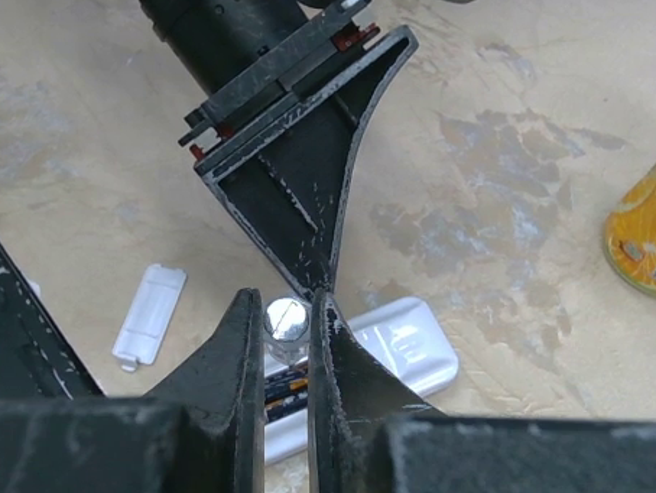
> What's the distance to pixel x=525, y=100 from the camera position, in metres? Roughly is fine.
0.39 m
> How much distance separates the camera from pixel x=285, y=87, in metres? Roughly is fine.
0.22 m
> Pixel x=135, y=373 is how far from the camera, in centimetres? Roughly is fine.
29 cm
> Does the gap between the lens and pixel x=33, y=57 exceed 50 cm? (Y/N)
N
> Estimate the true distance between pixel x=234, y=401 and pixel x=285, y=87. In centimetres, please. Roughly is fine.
16 cm
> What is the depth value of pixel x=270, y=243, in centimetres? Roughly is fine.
24 cm
